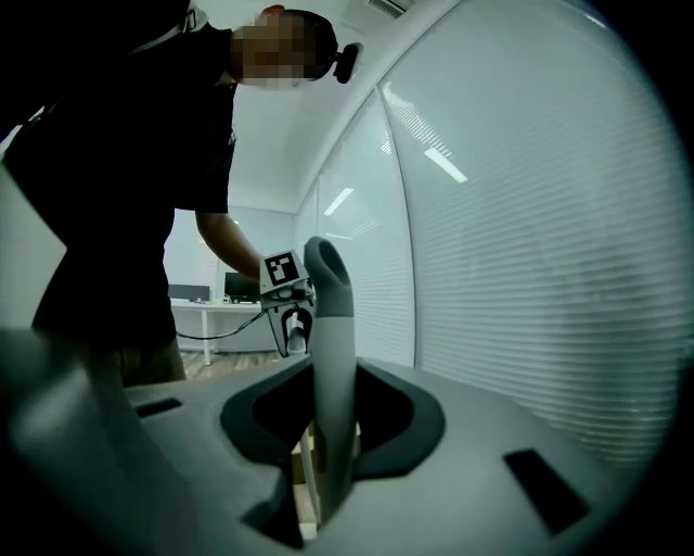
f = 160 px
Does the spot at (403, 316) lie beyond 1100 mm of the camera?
nope
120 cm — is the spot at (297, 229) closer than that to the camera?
nope
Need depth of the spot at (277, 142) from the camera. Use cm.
196.5 cm
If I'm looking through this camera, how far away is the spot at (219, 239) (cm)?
36.9 cm
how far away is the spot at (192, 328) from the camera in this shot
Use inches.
93.0 in
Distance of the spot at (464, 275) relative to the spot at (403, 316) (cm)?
30.5 cm
